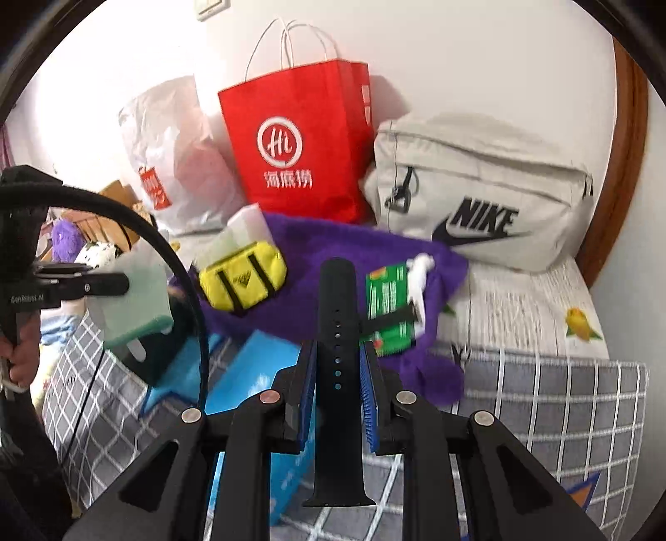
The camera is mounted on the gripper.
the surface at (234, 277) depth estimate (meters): 0.310
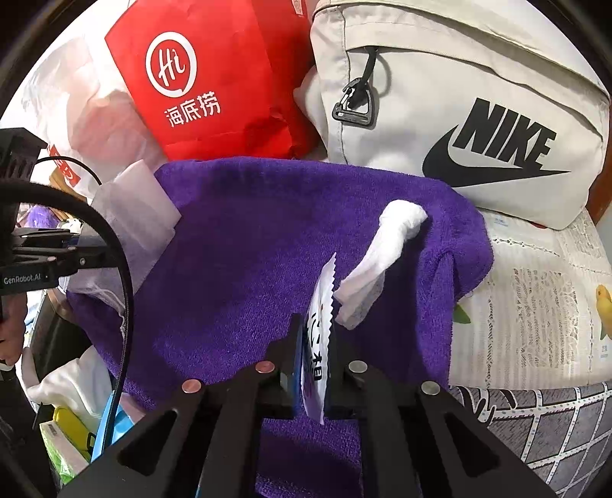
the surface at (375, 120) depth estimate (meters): 0.142
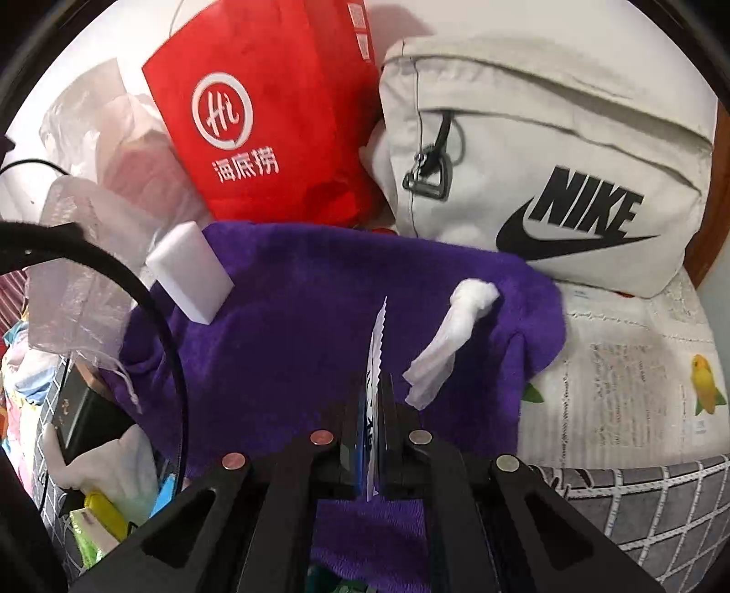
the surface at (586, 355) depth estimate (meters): 0.157
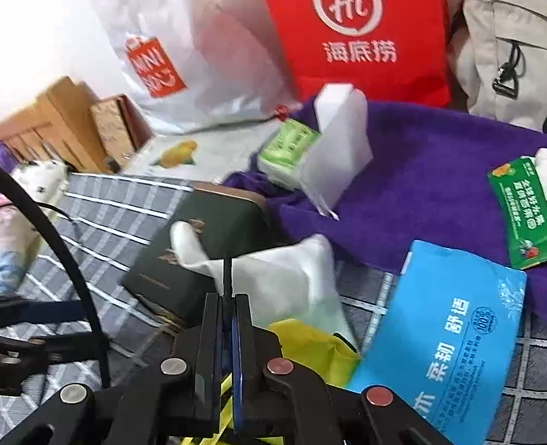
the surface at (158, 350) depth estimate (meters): 0.246
